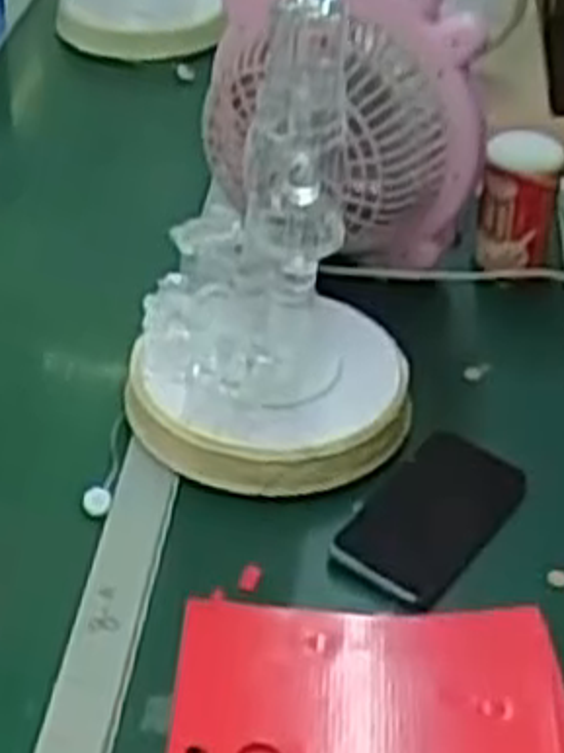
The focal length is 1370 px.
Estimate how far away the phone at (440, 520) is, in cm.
95.6
